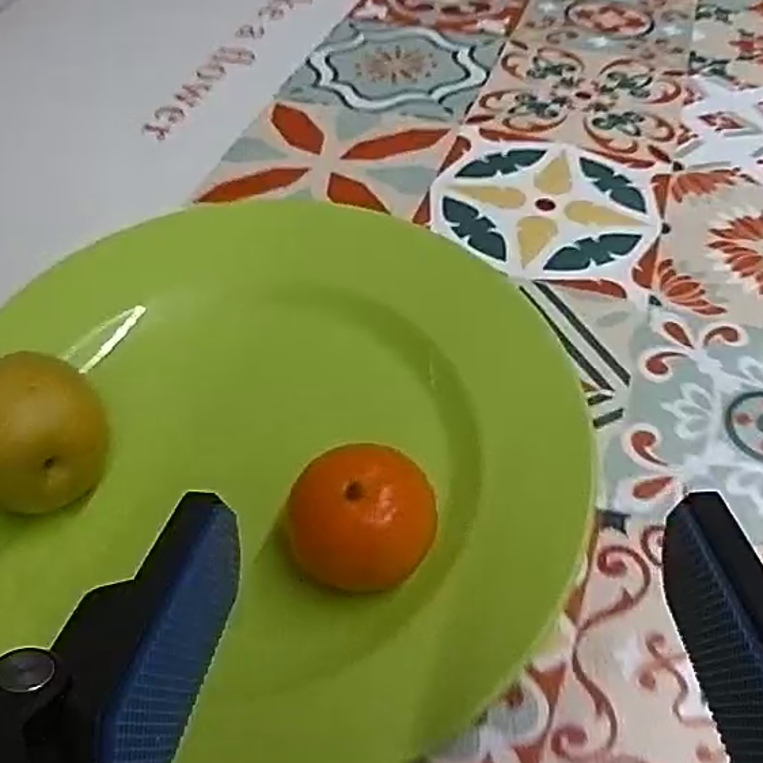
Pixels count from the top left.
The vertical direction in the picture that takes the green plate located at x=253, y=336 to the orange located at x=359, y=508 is down.
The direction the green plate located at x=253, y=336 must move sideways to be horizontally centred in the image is right.
